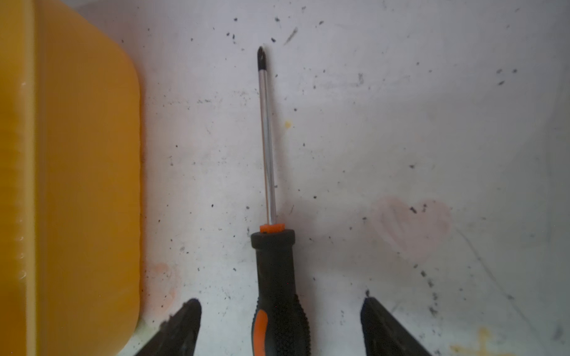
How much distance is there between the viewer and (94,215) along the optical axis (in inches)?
4.56

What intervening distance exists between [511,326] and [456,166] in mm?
75

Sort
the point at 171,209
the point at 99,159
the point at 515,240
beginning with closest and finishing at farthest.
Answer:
the point at 515,240 → the point at 99,159 → the point at 171,209

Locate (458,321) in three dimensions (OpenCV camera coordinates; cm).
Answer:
(8.7, 6.7, 10.3)

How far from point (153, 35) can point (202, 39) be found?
0.042m

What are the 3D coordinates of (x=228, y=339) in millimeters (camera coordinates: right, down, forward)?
(-38, 102, 135)

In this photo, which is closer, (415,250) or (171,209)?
(415,250)

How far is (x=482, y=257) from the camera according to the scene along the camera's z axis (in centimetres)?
10.2

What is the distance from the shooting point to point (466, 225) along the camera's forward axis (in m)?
0.104

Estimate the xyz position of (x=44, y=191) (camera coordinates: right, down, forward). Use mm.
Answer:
(-109, 5, 93)

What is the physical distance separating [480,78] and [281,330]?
0.497 ft

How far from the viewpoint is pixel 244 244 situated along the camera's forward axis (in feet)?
0.440

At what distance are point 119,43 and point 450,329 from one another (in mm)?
281

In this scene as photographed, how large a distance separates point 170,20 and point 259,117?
0.321ft

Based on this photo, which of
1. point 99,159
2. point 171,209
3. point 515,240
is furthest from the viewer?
point 171,209

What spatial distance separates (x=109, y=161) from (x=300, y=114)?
0.119 meters

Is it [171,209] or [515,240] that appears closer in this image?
[515,240]

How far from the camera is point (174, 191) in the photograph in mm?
148

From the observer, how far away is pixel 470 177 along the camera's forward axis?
0.344 ft

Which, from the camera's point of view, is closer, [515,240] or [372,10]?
[515,240]

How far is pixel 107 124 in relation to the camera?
0.409 ft

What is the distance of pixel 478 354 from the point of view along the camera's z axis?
0.329 feet

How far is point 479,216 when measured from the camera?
0.338 ft
